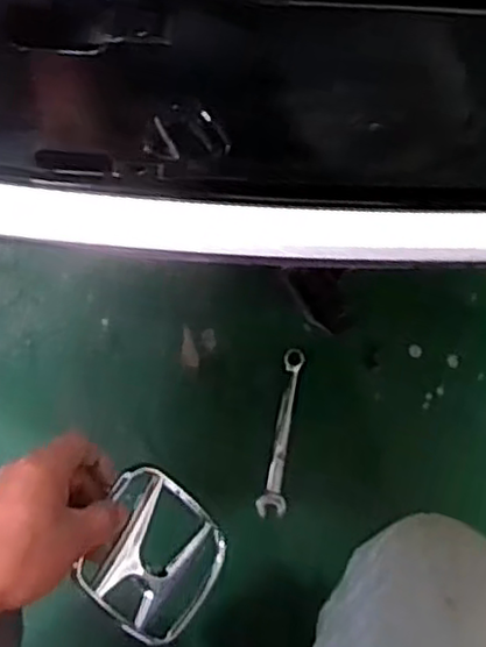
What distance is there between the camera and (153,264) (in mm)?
892

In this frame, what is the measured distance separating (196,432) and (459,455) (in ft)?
0.95

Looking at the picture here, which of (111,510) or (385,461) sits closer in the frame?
(111,510)

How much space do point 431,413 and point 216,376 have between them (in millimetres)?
241

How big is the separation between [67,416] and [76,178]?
0.52 meters

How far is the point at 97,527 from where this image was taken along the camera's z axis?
20.00 inches

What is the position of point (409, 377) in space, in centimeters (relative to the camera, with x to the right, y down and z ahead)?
(18.2, 5.7, 90.8)

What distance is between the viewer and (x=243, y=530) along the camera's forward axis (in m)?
0.85

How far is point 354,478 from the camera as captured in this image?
886 millimetres

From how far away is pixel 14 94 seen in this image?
0.58 metres

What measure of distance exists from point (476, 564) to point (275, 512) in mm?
283

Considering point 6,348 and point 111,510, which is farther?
point 6,348

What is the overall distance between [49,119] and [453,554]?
443 millimetres

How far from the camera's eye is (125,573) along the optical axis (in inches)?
21.84

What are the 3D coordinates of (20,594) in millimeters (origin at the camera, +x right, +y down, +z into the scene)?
(-130, 156, 464)

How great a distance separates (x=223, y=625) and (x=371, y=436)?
24.8cm

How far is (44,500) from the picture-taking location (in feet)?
1.58

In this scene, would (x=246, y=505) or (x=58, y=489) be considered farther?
(x=246, y=505)

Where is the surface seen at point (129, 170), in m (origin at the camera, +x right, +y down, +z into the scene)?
(-0.057, -0.077, 0.384)

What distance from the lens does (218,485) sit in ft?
2.83

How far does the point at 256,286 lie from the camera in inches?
35.07
